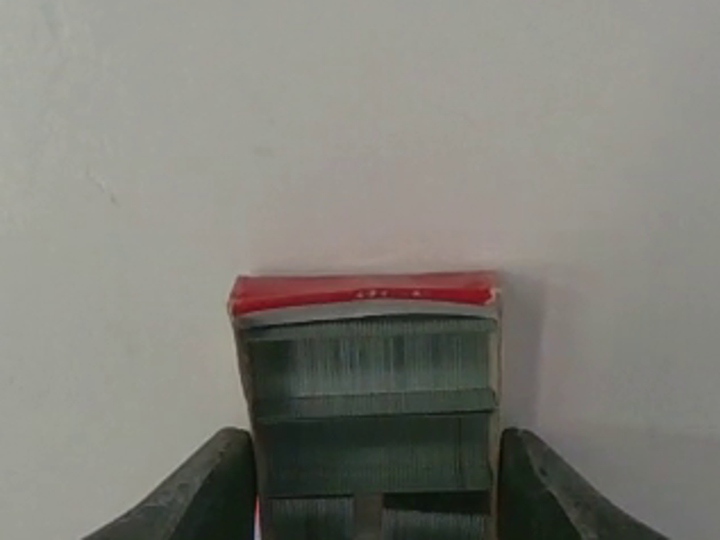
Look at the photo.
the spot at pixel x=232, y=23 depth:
5.3 inches.
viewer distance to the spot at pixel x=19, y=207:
5.6 inches.
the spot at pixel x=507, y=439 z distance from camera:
5.5 inches.
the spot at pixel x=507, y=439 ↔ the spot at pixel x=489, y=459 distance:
0.2 inches.
